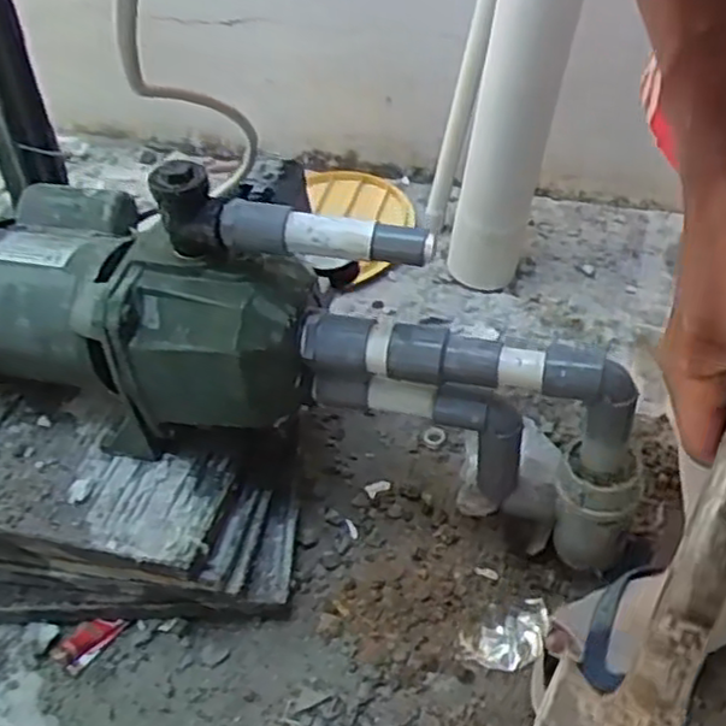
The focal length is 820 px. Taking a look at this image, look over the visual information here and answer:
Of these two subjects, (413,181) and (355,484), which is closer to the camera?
(355,484)

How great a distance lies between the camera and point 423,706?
0.691 meters

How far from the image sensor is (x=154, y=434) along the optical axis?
750 mm

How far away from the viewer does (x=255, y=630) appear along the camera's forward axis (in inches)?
30.06

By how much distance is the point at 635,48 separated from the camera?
105.9cm

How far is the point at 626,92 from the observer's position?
3.525 feet

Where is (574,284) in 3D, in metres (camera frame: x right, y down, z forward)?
(0.276, -0.101, 1.054)

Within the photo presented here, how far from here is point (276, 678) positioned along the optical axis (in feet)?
2.384

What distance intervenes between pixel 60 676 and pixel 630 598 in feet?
1.642

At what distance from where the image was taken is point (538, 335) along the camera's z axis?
3.298 feet

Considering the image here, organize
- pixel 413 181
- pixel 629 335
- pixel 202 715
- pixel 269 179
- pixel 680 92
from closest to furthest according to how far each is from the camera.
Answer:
pixel 680 92, pixel 202 715, pixel 269 179, pixel 629 335, pixel 413 181

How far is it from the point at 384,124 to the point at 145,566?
2.559ft

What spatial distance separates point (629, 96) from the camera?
107.8cm

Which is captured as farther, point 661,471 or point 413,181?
point 413,181

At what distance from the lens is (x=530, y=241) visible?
114.1 cm

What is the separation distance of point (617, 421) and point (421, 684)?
28.1cm

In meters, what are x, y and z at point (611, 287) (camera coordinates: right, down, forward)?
(0.322, -0.098, 1.051)

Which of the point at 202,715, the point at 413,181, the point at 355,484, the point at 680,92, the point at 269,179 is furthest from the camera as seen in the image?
the point at 413,181

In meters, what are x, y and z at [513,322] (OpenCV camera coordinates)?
(0.189, -0.051, 1.022)

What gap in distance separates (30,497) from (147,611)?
5.75 inches

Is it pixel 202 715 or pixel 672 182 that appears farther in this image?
pixel 672 182

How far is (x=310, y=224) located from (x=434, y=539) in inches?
13.72

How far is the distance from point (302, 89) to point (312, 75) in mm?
31
